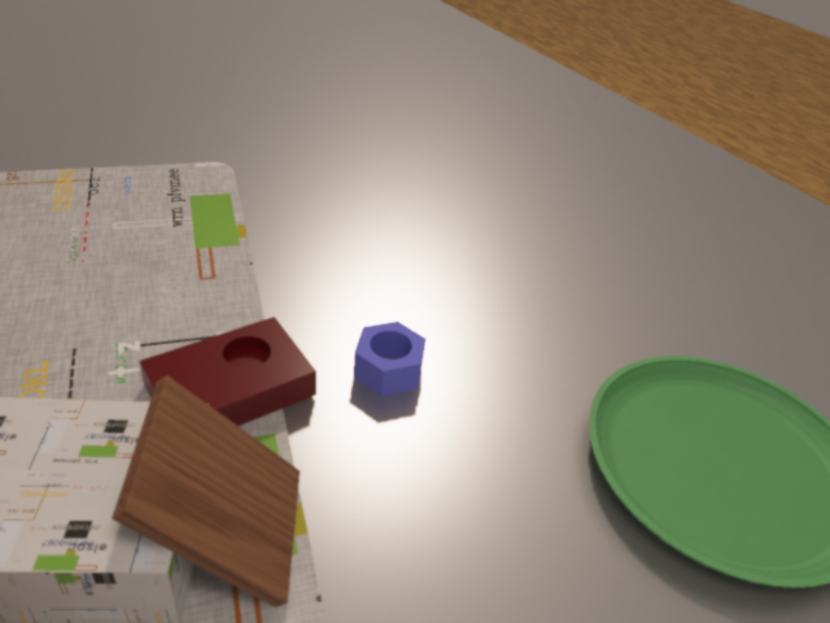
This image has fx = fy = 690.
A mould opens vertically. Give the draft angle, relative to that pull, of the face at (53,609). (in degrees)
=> about 0 deg
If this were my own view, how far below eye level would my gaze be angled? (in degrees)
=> about 39 deg
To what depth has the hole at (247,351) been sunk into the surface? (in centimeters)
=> about 0.9 centimetres
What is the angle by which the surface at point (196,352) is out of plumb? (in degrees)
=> about 90 deg
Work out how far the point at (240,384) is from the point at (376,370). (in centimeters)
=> about 7.4 centimetres
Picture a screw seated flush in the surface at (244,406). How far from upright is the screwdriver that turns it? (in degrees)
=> about 89 deg
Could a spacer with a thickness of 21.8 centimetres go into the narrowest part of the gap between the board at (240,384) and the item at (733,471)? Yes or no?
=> no
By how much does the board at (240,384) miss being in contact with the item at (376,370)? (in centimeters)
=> about 2.6 centimetres
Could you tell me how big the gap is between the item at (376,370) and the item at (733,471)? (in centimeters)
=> about 9.7 centimetres
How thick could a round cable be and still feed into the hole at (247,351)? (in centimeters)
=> about 2.6 centimetres
